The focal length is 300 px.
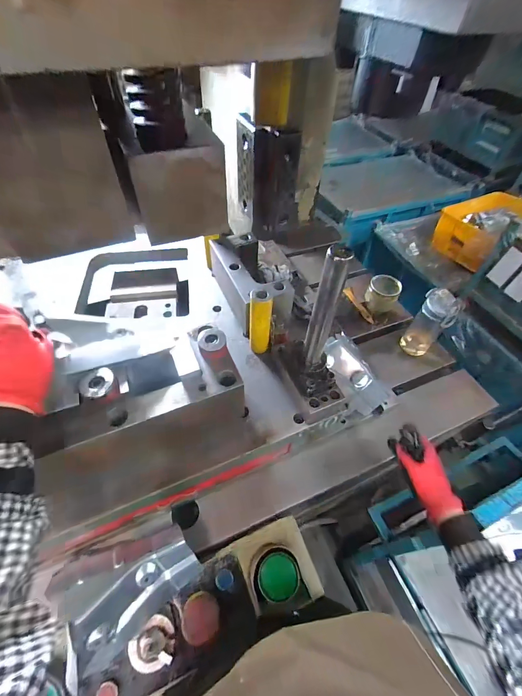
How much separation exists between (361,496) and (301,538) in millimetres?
819

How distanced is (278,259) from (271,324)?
48.3cm

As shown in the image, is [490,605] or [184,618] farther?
[184,618]

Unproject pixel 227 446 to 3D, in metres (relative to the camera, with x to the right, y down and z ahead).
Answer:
(-0.062, 0.182, 0.562)

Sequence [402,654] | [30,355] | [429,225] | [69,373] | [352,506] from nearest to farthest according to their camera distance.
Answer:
[402,654]
[30,355]
[69,373]
[352,506]
[429,225]

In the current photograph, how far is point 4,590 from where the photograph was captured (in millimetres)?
222

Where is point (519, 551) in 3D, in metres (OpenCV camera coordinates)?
(0.723, 0.570, 0.855)

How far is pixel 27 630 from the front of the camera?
0.232 meters

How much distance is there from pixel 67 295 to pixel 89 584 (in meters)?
0.569

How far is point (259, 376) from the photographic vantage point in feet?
1.957

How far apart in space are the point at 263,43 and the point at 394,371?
79.5 cm

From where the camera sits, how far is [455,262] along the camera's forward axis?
180.4 centimetres

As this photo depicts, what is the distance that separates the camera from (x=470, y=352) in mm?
1630

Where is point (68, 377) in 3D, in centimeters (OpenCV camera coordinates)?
(-25.4, 3.9, 40.1)

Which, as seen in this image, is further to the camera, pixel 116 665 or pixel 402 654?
pixel 116 665

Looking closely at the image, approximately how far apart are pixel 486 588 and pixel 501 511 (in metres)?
0.374

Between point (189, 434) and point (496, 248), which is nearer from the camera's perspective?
point (189, 434)

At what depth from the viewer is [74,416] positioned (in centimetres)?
41.2

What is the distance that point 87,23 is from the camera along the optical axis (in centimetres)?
11.3

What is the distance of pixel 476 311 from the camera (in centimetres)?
153.3

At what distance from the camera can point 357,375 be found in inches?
26.44

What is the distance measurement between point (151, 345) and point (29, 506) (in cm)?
24.2

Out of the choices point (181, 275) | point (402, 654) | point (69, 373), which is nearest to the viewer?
point (402, 654)
